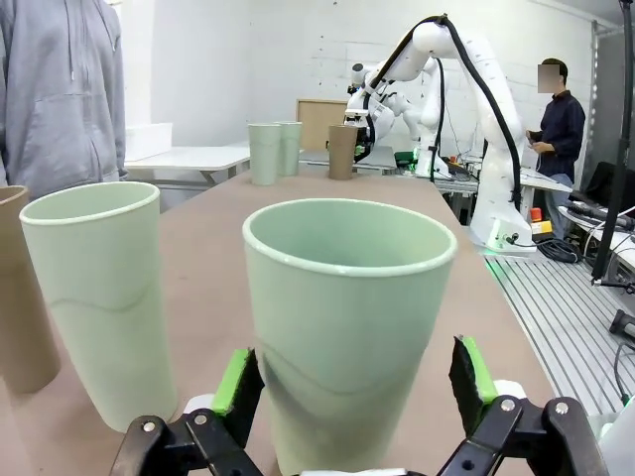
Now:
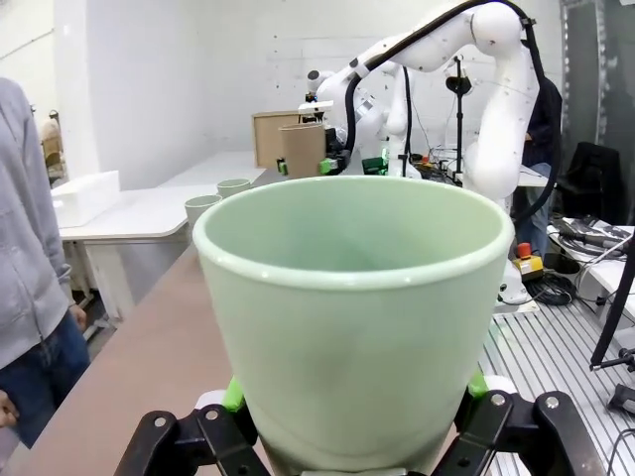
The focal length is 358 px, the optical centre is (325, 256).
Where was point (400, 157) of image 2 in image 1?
[430, 148]
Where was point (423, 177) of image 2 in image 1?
[450, 171]
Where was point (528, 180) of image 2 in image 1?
[546, 185]
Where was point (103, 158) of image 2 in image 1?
[156, 114]
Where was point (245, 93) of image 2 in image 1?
[289, 86]
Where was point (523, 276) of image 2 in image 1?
[533, 235]
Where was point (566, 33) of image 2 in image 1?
[595, 61]
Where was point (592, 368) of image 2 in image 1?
[593, 283]
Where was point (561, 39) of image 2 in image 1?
[591, 67]
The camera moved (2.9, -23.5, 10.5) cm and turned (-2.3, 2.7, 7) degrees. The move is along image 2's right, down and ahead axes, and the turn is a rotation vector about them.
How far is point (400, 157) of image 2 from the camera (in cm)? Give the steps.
Same point in image 1: (430, 148)
Lens distortion: too large to triangulate
Estimated depth ≈ 195.5 cm
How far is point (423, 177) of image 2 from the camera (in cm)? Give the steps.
Same point in image 1: (450, 171)
Lens distortion: too large to triangulate
Estimated depth ≈ 211.8 cm
